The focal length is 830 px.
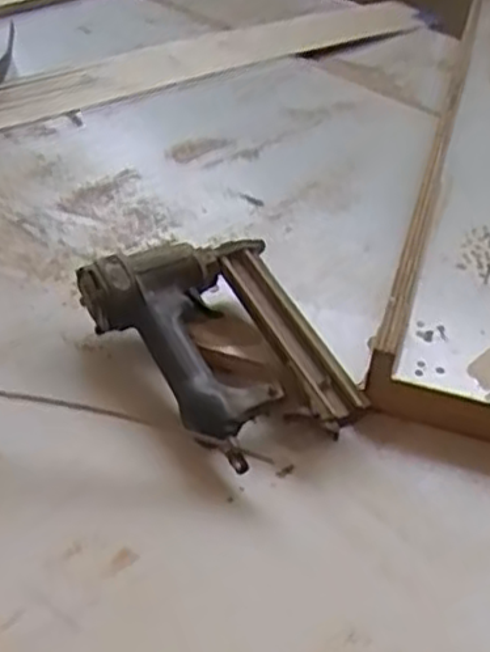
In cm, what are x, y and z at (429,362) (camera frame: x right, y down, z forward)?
(15.0, 3.0, 67.8)

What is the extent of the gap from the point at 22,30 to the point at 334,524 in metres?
0.92

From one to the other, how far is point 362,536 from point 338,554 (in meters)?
0.02

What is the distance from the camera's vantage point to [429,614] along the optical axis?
0.54 metres

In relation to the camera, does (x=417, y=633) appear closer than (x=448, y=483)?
Yes

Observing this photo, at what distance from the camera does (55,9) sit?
4.163 feet

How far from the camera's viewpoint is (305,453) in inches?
25.07

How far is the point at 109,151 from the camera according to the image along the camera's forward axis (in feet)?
3.34

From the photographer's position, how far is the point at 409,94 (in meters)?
1.20

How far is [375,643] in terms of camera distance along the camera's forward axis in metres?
0.52

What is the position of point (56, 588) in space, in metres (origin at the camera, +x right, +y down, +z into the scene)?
(-0.124, 0.173, 0.539)

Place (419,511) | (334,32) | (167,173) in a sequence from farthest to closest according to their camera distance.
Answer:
1. (334,32)
2. (167,173)
3. (419,511)

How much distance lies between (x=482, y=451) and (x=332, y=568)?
17.0 cm

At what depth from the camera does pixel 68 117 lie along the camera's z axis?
3.340 feet

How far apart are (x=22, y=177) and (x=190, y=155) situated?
0.647 feet

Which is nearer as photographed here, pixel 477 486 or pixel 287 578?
pixel 287 578

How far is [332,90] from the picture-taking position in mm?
1171

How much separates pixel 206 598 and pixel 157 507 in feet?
0.28

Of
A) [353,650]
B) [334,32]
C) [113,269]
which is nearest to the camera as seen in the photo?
[353,650]

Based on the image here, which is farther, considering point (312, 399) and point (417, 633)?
point (312, 399)

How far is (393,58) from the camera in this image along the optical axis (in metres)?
1.31

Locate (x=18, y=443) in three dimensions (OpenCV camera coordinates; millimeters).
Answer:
(-172, 89, 626)

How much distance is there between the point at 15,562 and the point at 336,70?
910 millimetres
